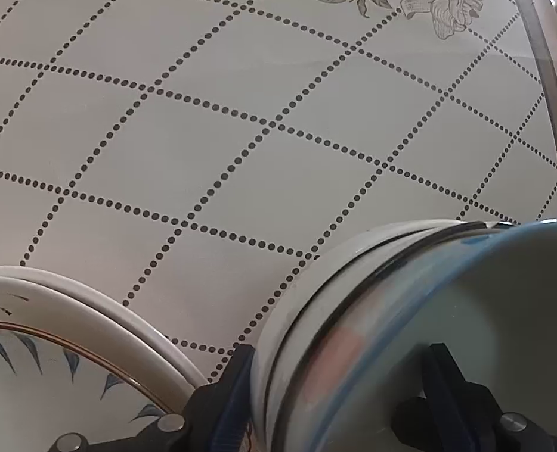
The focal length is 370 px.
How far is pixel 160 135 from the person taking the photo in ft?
0.541

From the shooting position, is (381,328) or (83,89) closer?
(381,328)

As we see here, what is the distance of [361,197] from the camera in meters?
0.186

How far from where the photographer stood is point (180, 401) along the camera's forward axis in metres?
0.128

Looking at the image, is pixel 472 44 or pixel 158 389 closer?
pixel 158 389

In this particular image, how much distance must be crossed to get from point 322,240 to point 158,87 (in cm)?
11.3

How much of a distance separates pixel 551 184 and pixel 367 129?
0.158m

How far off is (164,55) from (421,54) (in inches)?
5.61

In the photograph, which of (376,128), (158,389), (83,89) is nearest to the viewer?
(158,389)

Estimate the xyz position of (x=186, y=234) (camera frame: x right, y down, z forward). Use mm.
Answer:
(-44, 4, 170)

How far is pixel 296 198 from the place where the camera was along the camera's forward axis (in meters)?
0.180

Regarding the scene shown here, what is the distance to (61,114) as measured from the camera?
0.153 meters

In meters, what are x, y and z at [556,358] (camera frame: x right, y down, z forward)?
(0.110, 0.052, 0.108)

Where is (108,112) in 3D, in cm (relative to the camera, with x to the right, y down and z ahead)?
(-8.4, -5.5, 15.9)

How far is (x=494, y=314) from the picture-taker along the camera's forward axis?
0.397ft

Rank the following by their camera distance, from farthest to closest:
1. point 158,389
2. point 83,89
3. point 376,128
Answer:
point 376,128, point 83,89, point 158,389

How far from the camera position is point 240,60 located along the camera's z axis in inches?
6.66

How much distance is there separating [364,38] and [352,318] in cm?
16.3

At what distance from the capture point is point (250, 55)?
17.0 cm

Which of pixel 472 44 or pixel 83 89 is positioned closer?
pixel 83 89

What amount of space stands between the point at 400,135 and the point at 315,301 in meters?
0.127

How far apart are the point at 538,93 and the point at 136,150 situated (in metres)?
0.267

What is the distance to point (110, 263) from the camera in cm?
16.4
